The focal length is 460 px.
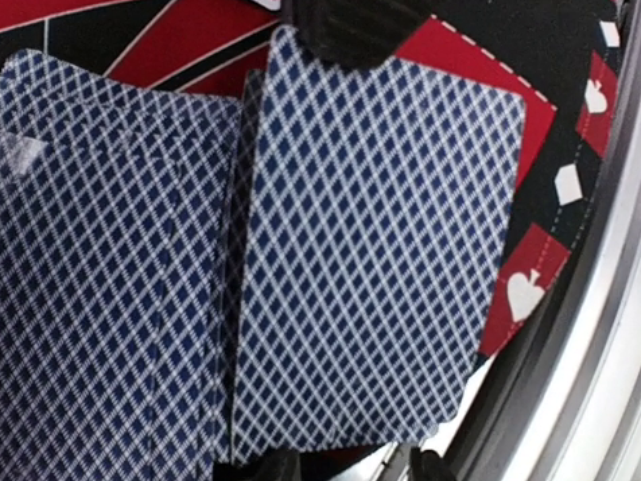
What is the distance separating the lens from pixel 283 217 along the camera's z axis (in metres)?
0.080

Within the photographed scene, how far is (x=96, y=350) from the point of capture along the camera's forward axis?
80mm

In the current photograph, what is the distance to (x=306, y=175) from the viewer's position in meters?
0.080

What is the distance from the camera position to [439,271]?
0.094 m

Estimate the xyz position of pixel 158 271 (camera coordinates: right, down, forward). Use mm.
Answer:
(-31, 6, 85)

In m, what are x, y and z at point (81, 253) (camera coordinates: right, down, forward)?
(-0.047, 0.003, 0.082)

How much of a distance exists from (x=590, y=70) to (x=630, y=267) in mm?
75

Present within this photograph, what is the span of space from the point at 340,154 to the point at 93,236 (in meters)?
0.050

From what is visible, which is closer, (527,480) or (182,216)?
(182,216)

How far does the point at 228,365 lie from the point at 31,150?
0.060m

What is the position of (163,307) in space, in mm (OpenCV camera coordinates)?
(-30, 13, 84)

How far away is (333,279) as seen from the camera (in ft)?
0.283

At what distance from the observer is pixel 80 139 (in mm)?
86

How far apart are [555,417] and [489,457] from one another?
0.025 m

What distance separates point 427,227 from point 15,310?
8.5cm

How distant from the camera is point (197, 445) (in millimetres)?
82

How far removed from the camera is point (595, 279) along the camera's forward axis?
0.132 metres

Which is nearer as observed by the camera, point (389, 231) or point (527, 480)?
point (389, 231)

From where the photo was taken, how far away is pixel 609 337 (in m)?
0.130

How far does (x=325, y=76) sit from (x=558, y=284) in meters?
0.102
